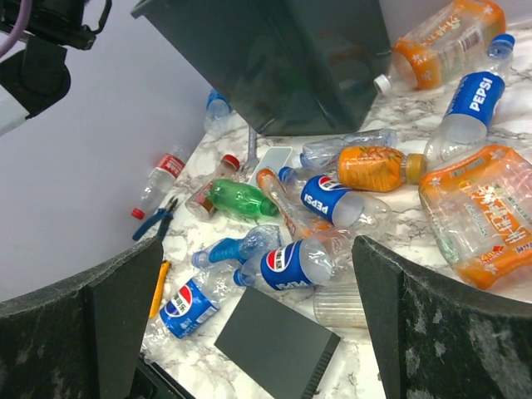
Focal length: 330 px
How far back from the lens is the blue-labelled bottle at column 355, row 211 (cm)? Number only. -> 42.7
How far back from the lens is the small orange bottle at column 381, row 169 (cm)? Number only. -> 44.7
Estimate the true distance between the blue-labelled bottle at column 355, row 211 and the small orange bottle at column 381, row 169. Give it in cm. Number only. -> 7.3
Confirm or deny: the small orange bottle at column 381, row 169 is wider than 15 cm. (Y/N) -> N
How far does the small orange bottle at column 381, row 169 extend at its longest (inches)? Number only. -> 4.6
